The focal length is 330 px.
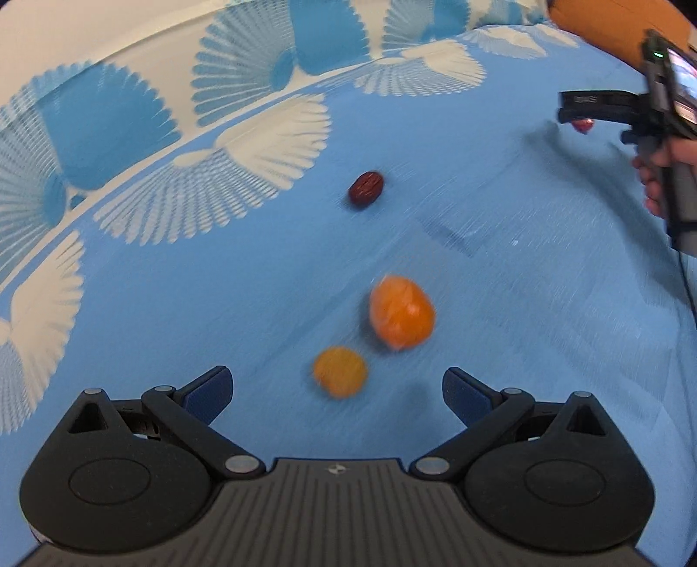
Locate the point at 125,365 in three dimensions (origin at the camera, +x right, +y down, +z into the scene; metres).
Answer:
(-0.149, 0.052, 0.187)

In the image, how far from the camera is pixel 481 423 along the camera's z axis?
0.075 m

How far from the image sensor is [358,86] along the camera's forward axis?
0.338m

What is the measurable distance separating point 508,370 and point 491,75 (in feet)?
1.372

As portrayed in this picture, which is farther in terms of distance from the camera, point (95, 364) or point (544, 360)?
point (95, 364)

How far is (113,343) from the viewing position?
0.197m

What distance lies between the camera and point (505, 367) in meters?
0.162

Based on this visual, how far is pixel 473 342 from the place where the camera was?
0.567ft

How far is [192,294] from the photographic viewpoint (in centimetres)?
21.1

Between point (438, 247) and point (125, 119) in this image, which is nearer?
point (438, 247)

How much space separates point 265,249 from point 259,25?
285 millimetres

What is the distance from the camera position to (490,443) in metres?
0.066

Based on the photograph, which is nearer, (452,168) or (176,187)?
(452,168)

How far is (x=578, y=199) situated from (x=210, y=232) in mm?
315

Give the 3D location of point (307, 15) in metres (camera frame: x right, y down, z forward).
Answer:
(-0.040, -0.346, 0.295)

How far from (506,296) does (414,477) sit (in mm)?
159

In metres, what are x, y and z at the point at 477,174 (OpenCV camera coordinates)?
(0.116, -0.098, 0.242)

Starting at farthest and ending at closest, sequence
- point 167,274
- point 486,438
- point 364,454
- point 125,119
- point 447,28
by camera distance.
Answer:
point 447,28 > point 125,119 > point 167,274 > point 364,454 > point 486,438

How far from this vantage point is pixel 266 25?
277 millimetres

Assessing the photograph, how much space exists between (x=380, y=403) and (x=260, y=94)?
1.172ft

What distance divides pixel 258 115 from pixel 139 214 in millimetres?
171

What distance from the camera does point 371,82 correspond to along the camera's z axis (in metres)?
0.342

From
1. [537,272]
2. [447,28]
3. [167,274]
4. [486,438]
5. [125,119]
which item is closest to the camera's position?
[486,438]
